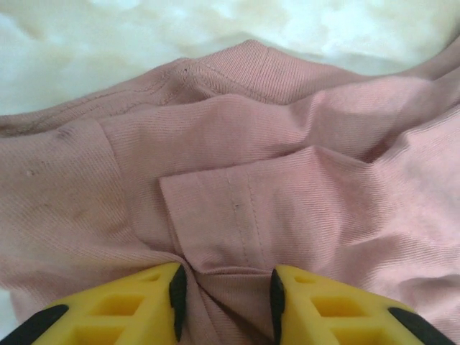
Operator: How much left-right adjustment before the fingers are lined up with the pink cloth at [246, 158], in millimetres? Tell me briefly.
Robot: Approximately 7 mm to the right.
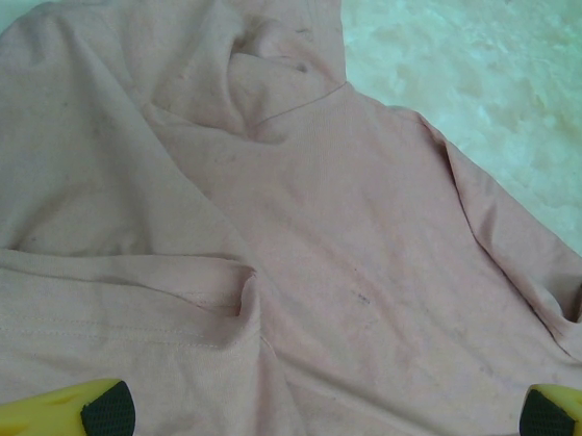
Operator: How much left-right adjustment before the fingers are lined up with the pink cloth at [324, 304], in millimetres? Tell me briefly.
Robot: Approximately 1 mm to the left.
